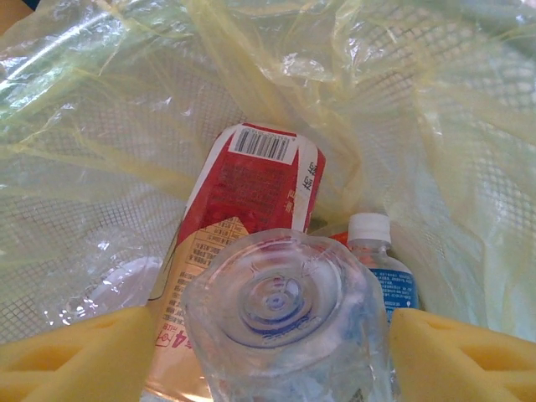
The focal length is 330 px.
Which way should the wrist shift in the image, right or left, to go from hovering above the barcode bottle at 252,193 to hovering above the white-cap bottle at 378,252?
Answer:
right
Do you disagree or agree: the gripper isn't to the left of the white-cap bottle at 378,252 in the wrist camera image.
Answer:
disagree
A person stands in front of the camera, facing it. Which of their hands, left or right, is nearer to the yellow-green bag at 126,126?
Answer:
right
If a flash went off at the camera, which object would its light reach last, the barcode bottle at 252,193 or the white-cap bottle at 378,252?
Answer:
the white-cap bottle
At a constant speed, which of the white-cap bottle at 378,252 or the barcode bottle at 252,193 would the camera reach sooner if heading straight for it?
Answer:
the barcode bottle
